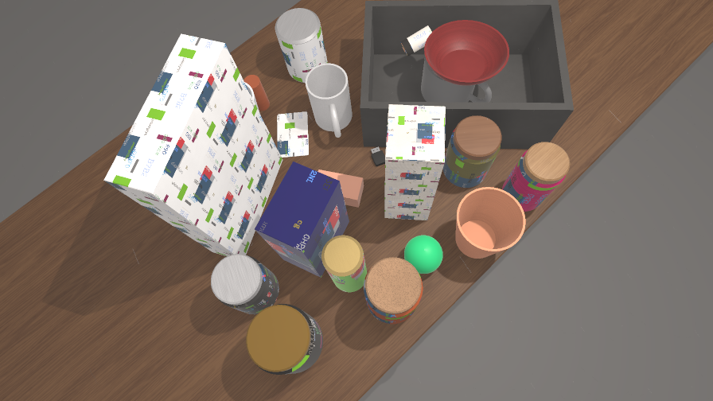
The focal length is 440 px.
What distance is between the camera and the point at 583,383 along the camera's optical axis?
1267 mm

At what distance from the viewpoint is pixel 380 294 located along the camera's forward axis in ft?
1.784

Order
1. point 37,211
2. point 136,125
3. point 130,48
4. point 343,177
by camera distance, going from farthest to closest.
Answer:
point 130,48, point 37,211, point 343,177, point 136,125

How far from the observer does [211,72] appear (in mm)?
466

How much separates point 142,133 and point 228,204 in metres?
0.169

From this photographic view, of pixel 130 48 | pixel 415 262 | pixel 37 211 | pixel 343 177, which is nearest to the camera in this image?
pixel 415 262

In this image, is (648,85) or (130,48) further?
(130,48)

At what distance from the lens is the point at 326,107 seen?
69.4 centimetres

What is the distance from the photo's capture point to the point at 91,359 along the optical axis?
65.4 centimetres

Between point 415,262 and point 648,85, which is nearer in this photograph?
point 415,262

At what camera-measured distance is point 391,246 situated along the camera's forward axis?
27.05 inches

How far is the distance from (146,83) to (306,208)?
1.489 m

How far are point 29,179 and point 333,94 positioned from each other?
143.1 cm

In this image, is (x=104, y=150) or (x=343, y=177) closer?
(x=343, y=177)

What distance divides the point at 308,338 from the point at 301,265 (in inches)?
5.11

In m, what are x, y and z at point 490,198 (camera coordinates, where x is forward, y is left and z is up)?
(0.625, -0.190, 0.003)

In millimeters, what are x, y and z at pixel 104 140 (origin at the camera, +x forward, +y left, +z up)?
(1647, 941, 225)

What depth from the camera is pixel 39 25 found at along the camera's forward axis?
1867 millimetres

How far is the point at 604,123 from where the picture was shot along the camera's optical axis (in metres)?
0.739

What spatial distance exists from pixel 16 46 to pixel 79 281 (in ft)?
5.523

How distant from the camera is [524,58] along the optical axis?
79.0 cm

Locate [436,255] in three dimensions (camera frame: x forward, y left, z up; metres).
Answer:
(0.627, -0.114, -0.079)

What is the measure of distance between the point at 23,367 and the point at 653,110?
187.5 cm
